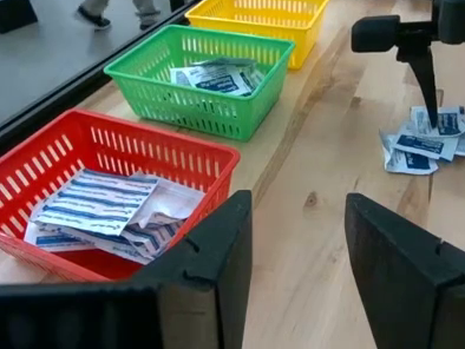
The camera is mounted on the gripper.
<question>what sideways move puts the gripper in line with the green basket at <223, 114>?</question>
<answer>left 49 millimeters</answer>
<question>How far are the tips of the gripper jaws from the red basket at <92, 142>?</question>
<answer>246 millimeters</answer>
<question>How far must I push the gripper forward so the fingertips line up with the green basket at <223, 114>?</question>
<answer>220 millimeters</answer>
